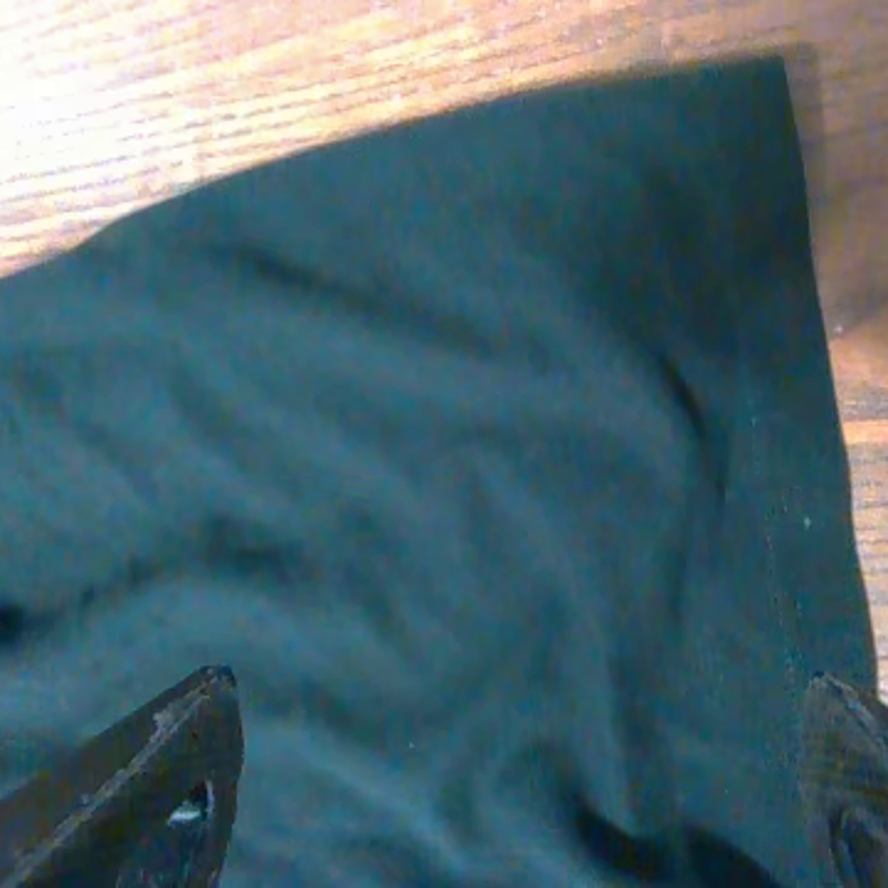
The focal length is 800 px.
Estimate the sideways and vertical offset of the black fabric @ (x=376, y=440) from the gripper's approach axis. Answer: 4.2cm to the left, 2.3cm down
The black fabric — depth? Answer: about 22.7cm
